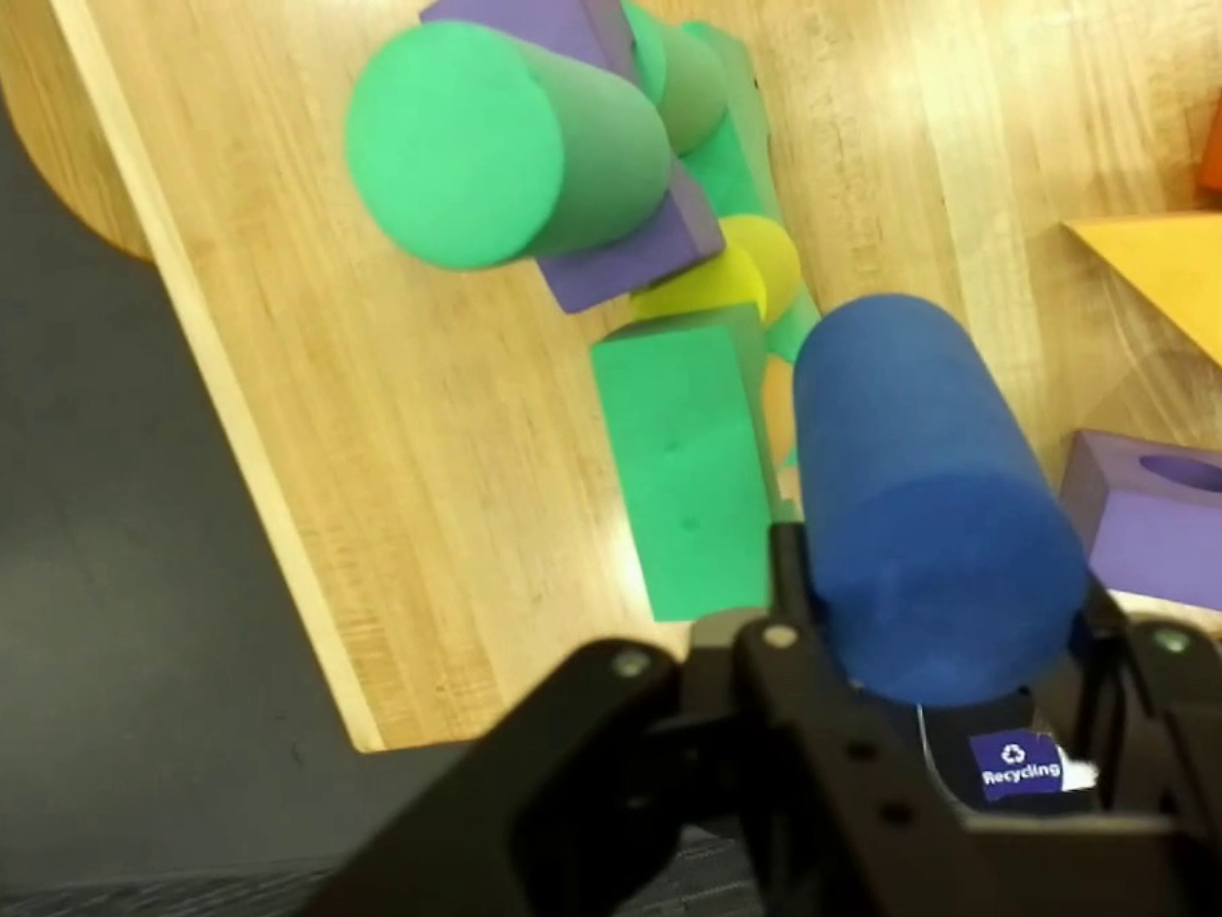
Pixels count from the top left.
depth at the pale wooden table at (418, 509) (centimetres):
49
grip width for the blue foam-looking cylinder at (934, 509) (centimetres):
4
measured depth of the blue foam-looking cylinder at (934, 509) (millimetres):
139
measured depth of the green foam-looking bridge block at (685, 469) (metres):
0.24
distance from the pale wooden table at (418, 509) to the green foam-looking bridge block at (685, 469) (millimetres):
284
